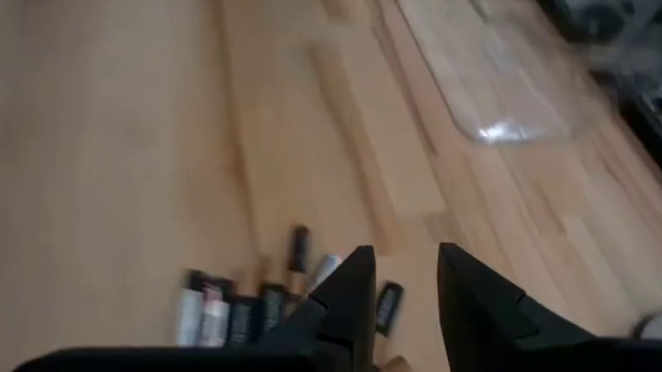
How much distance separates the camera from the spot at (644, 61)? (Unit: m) 0.411 metres
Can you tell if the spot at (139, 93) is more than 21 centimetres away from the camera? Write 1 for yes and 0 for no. 1
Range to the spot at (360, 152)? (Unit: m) 0.295 metres
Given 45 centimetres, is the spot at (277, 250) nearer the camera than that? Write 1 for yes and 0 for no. 1
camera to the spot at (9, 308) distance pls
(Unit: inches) 7.8 inches
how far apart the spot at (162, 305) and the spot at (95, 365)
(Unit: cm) 19.1 centimetres
